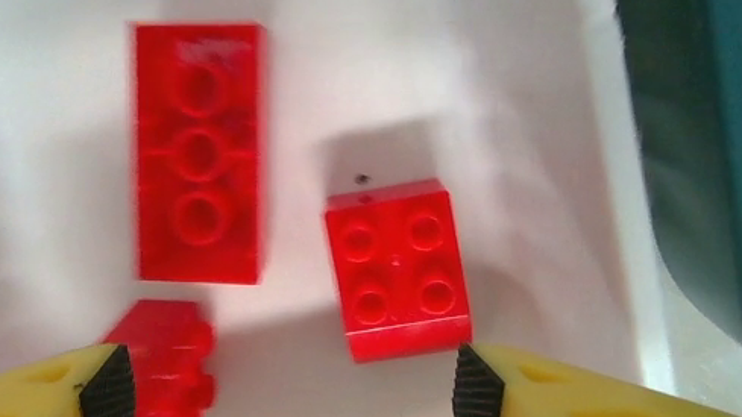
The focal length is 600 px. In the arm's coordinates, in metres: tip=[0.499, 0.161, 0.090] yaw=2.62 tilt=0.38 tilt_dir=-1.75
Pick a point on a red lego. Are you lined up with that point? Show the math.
Red lego: pixel (393, 247)
Going straight down, the gripper lands at: (324, 268)
Gap right in the image ≈ 0.017 m
Gap up in the image ≈ 0.005 m
Image right, in the arm's axes = (cos(yaw), sin(yaw)) = (cos(2.62), sin(2.62)) = (-0.867, 0.498)
Image up, in the arm's axes = (-sin(yaw), cos(yaw)) = (-0.498, -0.867)
Move = gap right · image right + gap up · image up = 0.017 · (-0.867, 0.498) + 0.005 · (-0.498, -0.867) = (-0.017, 0.004) m
New position = tip + move = (0.499, 0.161) + (-0.017, 0.004) = (0.482, 0.165) m
Length of the move = √((-0.017)² + 0.004²) = 0.017 m
Lined up (within 0.02 m)? 0.017 < 0.02, so yes
